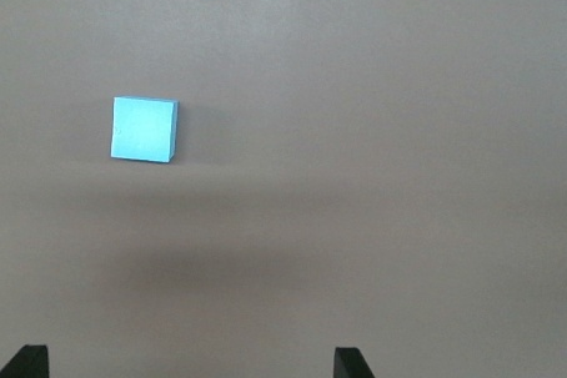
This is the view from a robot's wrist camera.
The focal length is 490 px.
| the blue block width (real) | 0.063 m |
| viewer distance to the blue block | 0.490 m |
